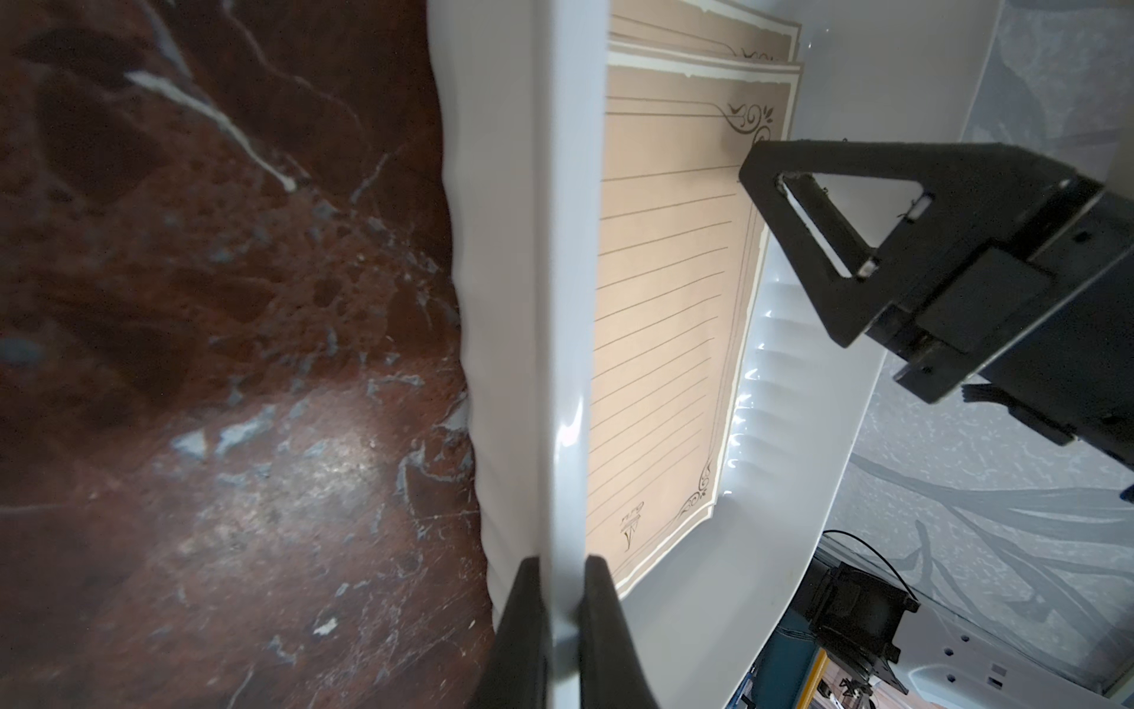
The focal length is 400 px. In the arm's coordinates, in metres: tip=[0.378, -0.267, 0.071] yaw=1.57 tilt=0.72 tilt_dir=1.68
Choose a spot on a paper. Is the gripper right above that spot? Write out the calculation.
Paper: at (691, 107)
Spot straight below the gripper: (450, 454)
Offset right in the image ~ 0.106 m
Offset up in the image ~ 0.106 m
Image right, in the arm's axes = (cos(yaw), sin(yaw)) = (cos(1.57), sin(1.57)) = (0.001, 1.000)
Image up, in the arm's axes = (-sin(yaw), cos(yaw)) = (-1.000, 0.001)
Move = offset right * image right + offset up * image up = 0.106 * (0.001, 1.000) + 0.106 * (-1.000, 0.001) = (-0.106, 0.106) m
Target = tip + move = (0.378, -0.267) + (-0.106, 0.106) = (0.272, -0.161) m
Distance to move = sqrt((-0.106)**2 + 0.106**2) = 0.150 m
Lined up (within 0.02 m)? 0.150 >= 0.02, so no
